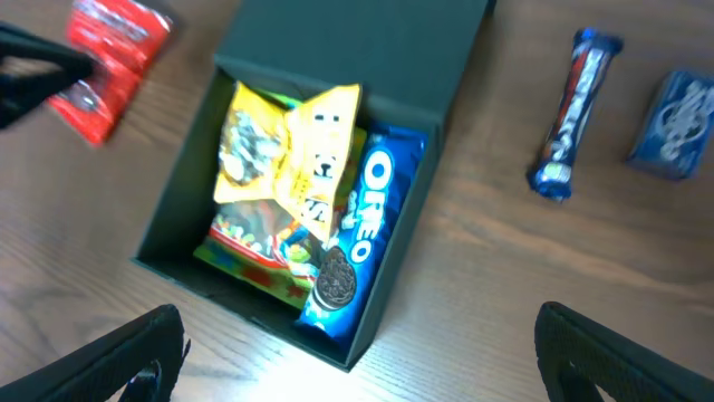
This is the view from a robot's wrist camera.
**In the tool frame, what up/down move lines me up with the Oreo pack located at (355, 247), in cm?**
7.2 cm down.

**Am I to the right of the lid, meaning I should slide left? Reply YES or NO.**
NO.

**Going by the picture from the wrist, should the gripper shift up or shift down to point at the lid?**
Up.

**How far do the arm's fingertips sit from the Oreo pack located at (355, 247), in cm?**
About 17.3 cm.

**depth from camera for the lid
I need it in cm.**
About 27.0 cm.

